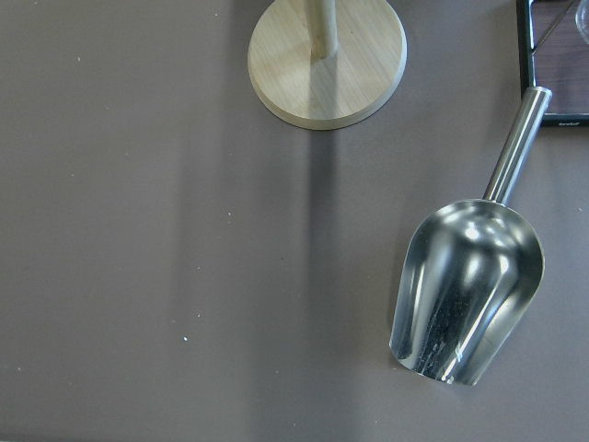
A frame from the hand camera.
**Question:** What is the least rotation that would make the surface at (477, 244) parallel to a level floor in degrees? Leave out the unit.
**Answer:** 24

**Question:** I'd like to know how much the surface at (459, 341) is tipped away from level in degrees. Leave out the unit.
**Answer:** 15

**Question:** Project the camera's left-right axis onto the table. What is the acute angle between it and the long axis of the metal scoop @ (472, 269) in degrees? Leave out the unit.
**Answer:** 64

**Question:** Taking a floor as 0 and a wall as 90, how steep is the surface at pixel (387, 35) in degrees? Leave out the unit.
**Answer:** 1

